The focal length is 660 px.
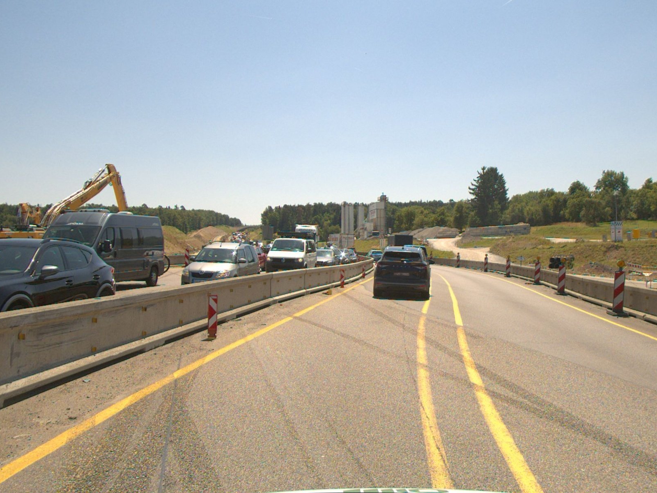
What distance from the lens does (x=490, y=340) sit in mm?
11205

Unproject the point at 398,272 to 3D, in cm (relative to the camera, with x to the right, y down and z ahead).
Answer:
(215, 75, 2018)

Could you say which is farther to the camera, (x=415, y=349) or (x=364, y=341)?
(x=364, y=341)

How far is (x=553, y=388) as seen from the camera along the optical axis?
7.26 metres

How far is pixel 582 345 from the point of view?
11002mm

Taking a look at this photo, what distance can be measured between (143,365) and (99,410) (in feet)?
7.54

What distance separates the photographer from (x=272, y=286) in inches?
700

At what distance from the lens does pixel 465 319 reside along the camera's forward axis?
1472 cm

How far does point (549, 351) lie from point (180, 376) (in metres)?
5.65

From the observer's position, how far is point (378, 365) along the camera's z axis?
28.2ft

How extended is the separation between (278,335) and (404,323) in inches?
131

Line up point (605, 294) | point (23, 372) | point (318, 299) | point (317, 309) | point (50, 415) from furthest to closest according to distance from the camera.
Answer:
point (605, 294)
point (318, 299)
point (317, 309)
point (23, 372)
point (50, 415)

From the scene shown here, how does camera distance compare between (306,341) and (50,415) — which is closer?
(50,415)

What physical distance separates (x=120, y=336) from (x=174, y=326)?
193cm

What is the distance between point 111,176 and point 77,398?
155 ft

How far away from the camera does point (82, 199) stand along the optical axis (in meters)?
47.2

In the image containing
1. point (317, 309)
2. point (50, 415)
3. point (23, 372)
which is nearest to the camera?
point (50, 415)

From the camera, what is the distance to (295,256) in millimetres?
31283

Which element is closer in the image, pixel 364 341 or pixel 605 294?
pixel 364 341

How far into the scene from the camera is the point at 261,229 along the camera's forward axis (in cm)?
7780

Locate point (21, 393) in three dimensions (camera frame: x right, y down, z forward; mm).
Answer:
(-2882, 1317, 6395)

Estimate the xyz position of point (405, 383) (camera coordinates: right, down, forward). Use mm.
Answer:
(882, 1493, 7527)

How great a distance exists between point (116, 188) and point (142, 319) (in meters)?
45.4
